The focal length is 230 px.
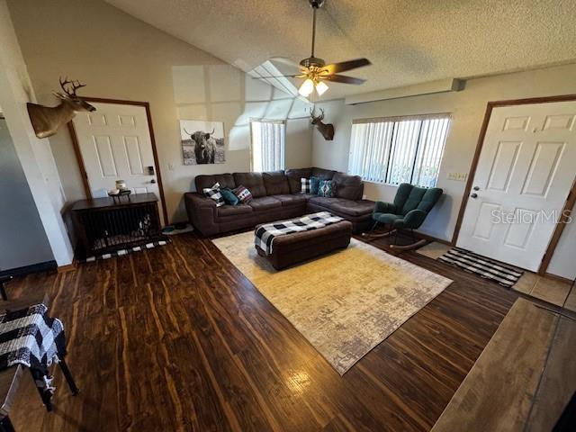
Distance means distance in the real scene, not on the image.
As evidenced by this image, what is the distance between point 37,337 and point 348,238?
3192 mm

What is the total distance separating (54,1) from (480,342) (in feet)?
19.9

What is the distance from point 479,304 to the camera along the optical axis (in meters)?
2.42

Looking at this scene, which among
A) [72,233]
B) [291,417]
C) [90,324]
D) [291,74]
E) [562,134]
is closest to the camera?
[291,417]

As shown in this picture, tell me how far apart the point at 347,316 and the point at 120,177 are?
13.0 feet

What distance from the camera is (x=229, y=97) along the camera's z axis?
450 cm

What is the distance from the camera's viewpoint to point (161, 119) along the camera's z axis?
395 centimetres

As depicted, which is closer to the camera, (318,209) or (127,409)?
(127,409)

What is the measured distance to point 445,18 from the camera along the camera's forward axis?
7.30 feet

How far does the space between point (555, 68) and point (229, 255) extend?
14.5ft

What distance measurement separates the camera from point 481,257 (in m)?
3.37

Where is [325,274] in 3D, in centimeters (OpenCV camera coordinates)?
(46, 72, 291)

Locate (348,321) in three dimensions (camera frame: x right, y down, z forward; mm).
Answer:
(561, 977, 2158)

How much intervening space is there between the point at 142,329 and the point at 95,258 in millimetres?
1894

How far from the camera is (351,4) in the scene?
2318mm

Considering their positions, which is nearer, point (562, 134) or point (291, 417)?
point (291, 417)

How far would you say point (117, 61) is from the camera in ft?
11.4

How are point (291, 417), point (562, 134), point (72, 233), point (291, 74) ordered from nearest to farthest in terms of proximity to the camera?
point (291, 417) < point (562, 134) < point (72, 233) < point (291, 74)

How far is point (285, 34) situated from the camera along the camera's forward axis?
308 centimetres

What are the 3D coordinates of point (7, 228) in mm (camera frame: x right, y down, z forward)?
(-3131, 136, 2609)

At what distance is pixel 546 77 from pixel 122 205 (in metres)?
5.52

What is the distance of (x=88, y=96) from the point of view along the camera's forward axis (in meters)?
3.38

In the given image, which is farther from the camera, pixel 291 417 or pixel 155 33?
pixel 155 33
